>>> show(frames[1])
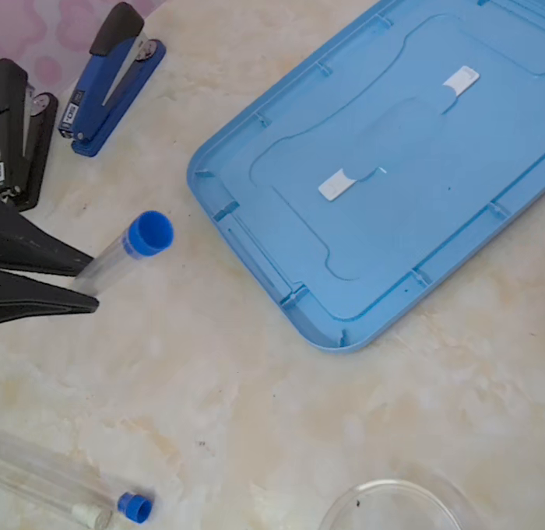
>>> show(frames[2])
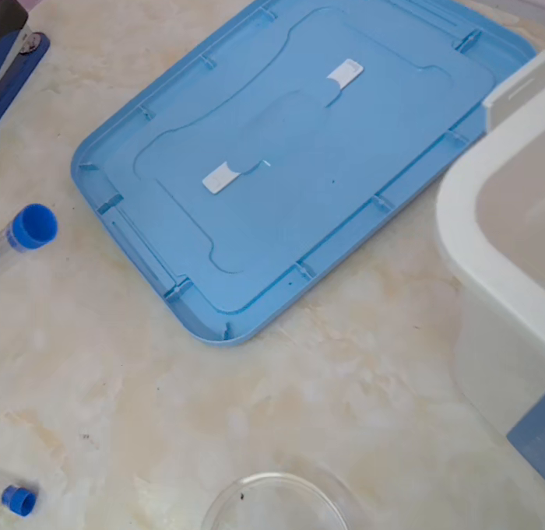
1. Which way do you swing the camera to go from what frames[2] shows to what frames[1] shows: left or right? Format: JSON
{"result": "left"}
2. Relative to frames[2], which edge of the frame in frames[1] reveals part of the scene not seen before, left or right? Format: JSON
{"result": "left"}
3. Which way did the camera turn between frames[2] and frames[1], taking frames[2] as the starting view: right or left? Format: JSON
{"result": "left"}
